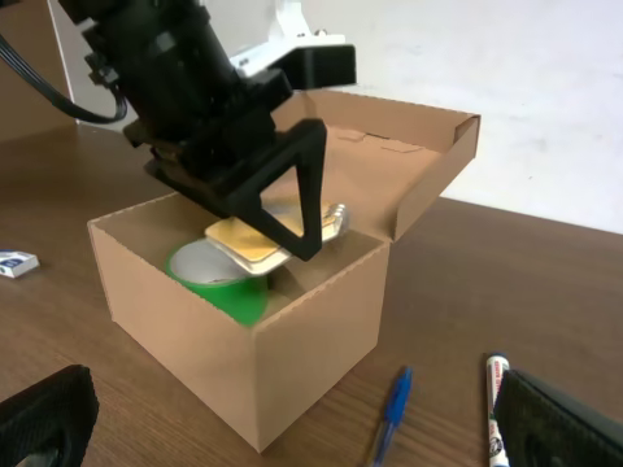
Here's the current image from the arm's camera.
To bring the jaws onto the blue pen vertically in the wrist view, the gripper should travel 159 millimeters down.
To be in line with the tape roll, the fingertips should slide 57 millimeters to the left.
Laterally, the blue pen lies away from the gripper tips by 66 millimeters to the right.
